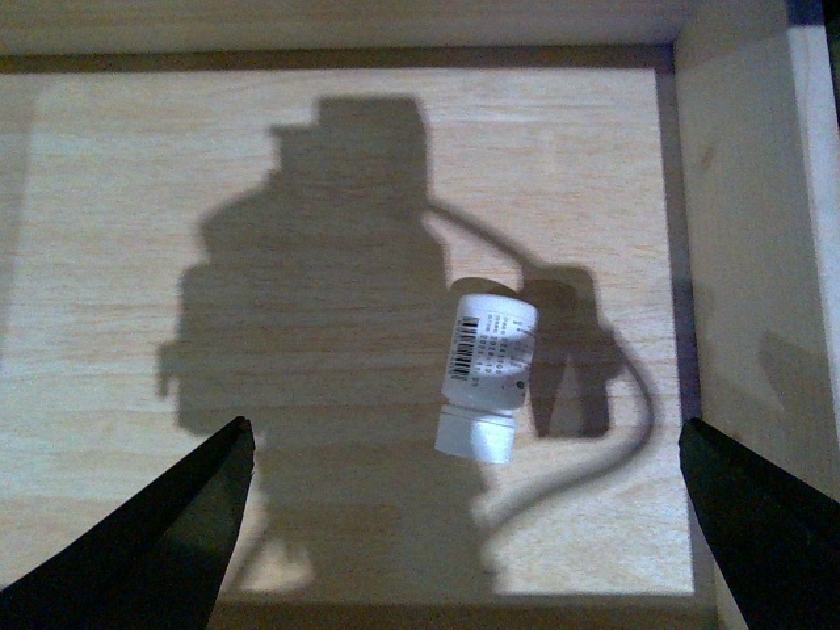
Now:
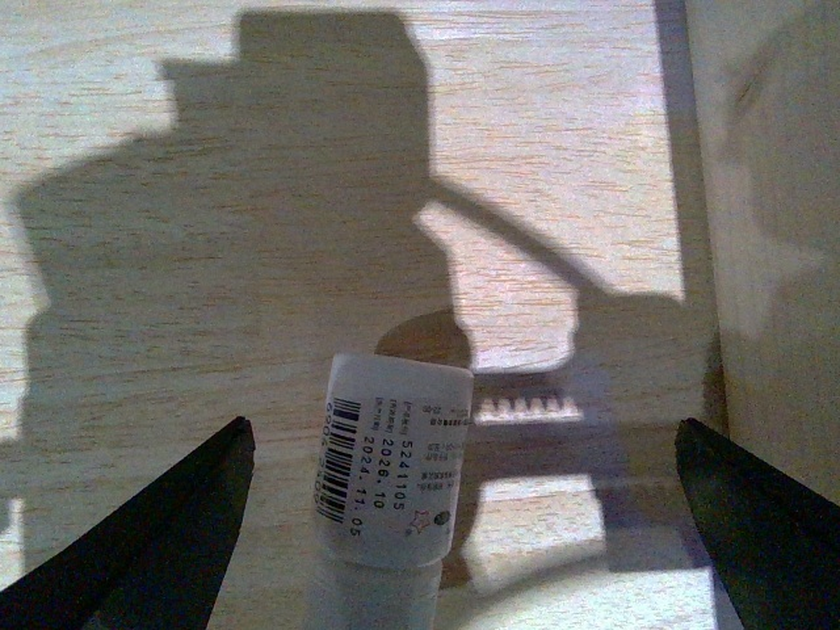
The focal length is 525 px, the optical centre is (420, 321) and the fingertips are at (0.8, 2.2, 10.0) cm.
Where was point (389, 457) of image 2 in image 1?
[494, 346]
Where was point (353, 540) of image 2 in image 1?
[473, 389]
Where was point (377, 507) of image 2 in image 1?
[487, 372]
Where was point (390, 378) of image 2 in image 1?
[496, 305]
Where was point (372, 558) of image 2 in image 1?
[483, 399]
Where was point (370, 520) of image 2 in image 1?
[483, 378]
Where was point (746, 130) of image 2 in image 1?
[705, 183]
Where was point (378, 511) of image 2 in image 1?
[488, 374]
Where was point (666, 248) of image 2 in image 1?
[661, 251]
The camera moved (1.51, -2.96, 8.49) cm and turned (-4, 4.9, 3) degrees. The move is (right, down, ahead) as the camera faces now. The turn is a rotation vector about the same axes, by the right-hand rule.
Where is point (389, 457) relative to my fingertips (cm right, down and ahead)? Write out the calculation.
In image 1: (494, 346)
Lens distortion: small
With the camera's turn undone = (494, 346) rotated by (4, -4.9, -3) degrees = (449, 307)
Parallax in y = 307 - 457 = -150 px
Pixels from centre = 307 - 321 = -14 px
Depth = (focal length × move down - pixels from centre × move ahead) / parallax = (525 × (-2.96) - (-14) × 8.49) / (-150) = (-1554 - (-118.86)) / (-150) = -1435.14 / (-150) = 9.6 cm
Right of the camera = (x - centre x) × depth / focal length = (389 - 420) × 9.6 / 525 = -0.6 cm
Down from the camera = (y - centre y) × depth / focal length = (457 - 321) × 9.6 / 525 = 2.5 cm
From the fingertips = (right, down, depth) - fingertips = (-0.6, 2.5, 9.6) - (0.8, 2.2, 10.0) = (-1.4, 0.3, -0.4) cm
Between the fingers? yes
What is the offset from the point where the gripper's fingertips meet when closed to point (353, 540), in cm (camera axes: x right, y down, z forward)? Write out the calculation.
In image 1: (473, 389)
Lens distortion: small
With the camera's turn undone = (473, 389) rotated by (4, -4.9, -3) degrees = (430, 350)
Parallax in y = 350 - 540 = -190 px
Pixels from centre = 350 - 321 = 29 px
Depth = (focal length × move down - pixels from centre × move ahead) / parallax = (525 × (-2.96) - 29 × 8.49) / (-190) = (-1554 - 246.21) / (-190) = -1800.21 / (-190) = 9.5 cm
Right of the camera = (x - centre x) × depth / focal length = (353 - 420) × 9.5 / 525 = -1.2 cm
Down from the camera = (y - centre y) × depth / focal length = (540 - 321) × 9.5 / 525 = 4.0 cm
From the fingertips = (right, down, depth) - fingertips = (-1.2, 4.0, 9.5) - (0.8, 2.2, 10.0) = (-2.0, 1.8, -0.5) cm
Between the fingers? maybe
